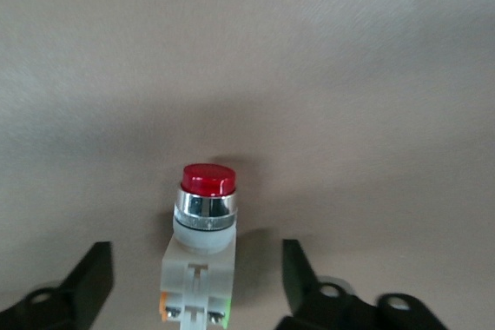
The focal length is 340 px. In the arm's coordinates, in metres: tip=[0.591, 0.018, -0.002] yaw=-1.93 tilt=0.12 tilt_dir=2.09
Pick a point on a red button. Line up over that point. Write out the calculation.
Red button: pixel (202, 248)
Spot straight below the gripper: (198, 252)
Offset right in the picture ≈ 0.005 m
Offset up in the picture ≈ 0.015 m
Picture right, in the arm's axes = (cos(yaw), sin(yaw)) = (cos(-1.93), sin(-1.93)) = (-0.352, -0.936)
Picture up, in the arm's axes = (-sin(yaw), cos(yaw)) = (0.936, -0.352)
Move = offset right * picture right + offset up * picture up = 0.005 * (-0.352, -0.936) + 0.015 * (0.936, -0.352) = (0.012, -0.010) m
Goal = tip + move = (0.591, 0.018) + (0.012, -0.010) = (0.603, 0.008) m
Distance to move = sqrt(0.012^2 + (-0.010)^2) = 0.016 m
Lined up before moving (within 0.02 m)? 0.016 < 0.02, so yes
